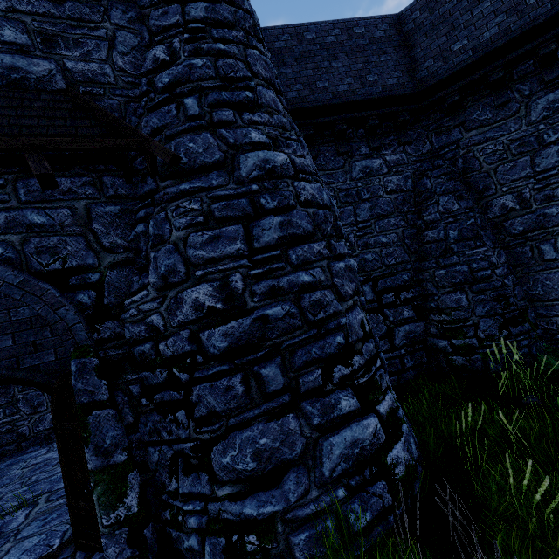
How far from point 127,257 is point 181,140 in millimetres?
1899

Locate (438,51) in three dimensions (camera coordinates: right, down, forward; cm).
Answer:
(447, -642, 789)

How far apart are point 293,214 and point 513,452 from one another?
4.78m

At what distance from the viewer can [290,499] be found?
10.9ft

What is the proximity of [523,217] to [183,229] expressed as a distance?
8.75 meters

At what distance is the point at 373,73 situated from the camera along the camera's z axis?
8086mm

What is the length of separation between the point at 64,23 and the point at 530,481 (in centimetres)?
887

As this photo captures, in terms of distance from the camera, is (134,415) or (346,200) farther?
(346,200)

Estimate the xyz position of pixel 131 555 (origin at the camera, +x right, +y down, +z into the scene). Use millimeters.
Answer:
(-1849, 3441, 3490)

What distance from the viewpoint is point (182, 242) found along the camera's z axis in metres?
3.69

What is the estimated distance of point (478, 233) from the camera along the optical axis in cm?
745

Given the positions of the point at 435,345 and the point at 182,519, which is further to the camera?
the point at 435,345

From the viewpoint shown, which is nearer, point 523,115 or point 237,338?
point 237,338

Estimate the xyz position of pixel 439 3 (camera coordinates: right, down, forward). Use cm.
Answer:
(445, -765, 776)

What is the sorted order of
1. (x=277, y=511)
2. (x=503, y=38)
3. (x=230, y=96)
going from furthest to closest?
(x=503, y=38) → (x=230, y=96) → (x=277, y=511)

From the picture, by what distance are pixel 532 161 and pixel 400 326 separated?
18.0ft

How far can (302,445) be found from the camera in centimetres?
361

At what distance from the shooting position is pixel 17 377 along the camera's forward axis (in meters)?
4.16

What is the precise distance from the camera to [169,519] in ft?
12.3

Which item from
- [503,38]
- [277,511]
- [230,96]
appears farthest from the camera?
[503,38]

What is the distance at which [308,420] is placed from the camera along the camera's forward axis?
3.72 metres

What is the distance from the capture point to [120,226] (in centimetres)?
418

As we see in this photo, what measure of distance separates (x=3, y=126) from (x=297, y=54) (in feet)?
24.5
